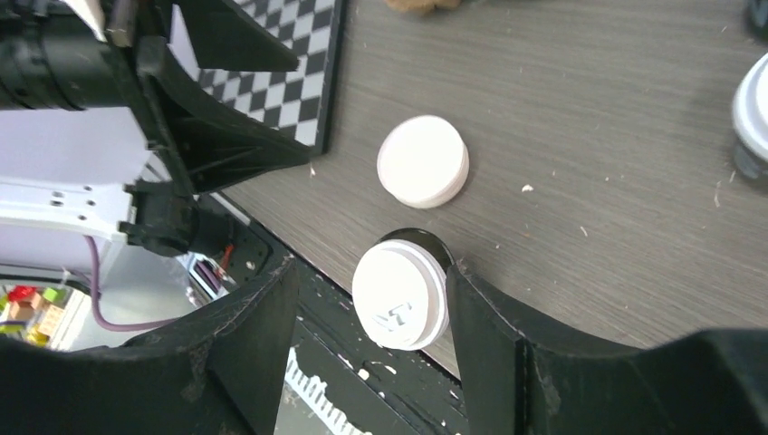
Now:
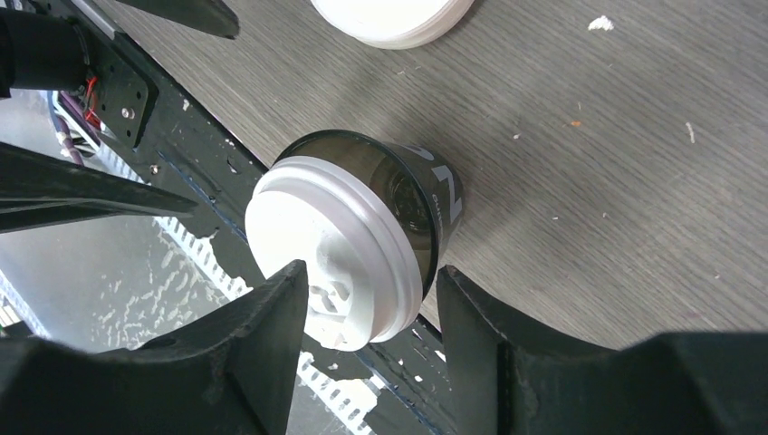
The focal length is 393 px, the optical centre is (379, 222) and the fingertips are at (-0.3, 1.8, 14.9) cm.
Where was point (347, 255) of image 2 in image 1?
[417, 282]
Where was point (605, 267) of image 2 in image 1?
[565, 314]
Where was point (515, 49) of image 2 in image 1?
[488, 203]
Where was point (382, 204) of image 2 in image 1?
[435, 260]
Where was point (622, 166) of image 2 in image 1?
[556, 253]
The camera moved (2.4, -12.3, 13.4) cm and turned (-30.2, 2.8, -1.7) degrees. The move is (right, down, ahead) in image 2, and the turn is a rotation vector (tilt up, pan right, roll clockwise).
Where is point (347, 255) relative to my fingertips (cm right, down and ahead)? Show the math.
Same point in image 1: (417, 282)
Lens distortion: small
With the camera's turn undone = (417, 282) rotated by (30.2, -2.8, 1.7) degrees = (400, 68)
Parallax in y = 68 - 255 = -187 px
Pixels from centre = 68 - 222 = -154 px
Depth = (focal length * move down - pixels from centre * move ahead) / parallax = (393 * (-12.3) - (-154) * 13.4) / (-187) = (-4833.9 - (-2063.6)) / (-187) = -2770.3 / (-187) = 14.8 cm
Right of the camera = (x - centre x) * depth / focal length = (347 - 379) * 14.8 / 393 = -1.2 cm
Down from the camera = (y - centre y) * depth / focal length = (255 - 222) * 14.8 / 393 = 1.2 cm
Offset = (right, down, depth) - fingertips = (-1.2, 1.2, 14.8) - (-0.3, 1.8, 14.9) = (-0.9, -0.6, -0.1) cm
Between the fingers? yes
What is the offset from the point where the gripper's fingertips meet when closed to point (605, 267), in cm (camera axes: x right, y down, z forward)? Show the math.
Same point in image 1: (565, 314)
Lens distortion: small
With the camera's turn undone = (565, 314) rotated by (30.2, -2.8, 1.7) degrees = (545, 107)
Parallax in y = 107 - 267 = -160 px
Pixels from centre = 107 - 222 = -115 px
Depth = (focal length * move down - pixels from centre * move ahead) / parallax = (393 * (-12.3) - (-115) * 13.4) / (-160) = (-4833.9 - (-1541)) / (-160) = -3292.9 / (-160) = 20.6 cm
Right of the camera ≈ 12.0 cm
Down from the camera ≈ 2.4 cm
Offset = (right, down, depth) - fingertips = (12.0, 2.4, 20.6) - (-0.3, 1.8, 14.9) = (12.3, 0.6, 5.7) cm
Between the fingers? no
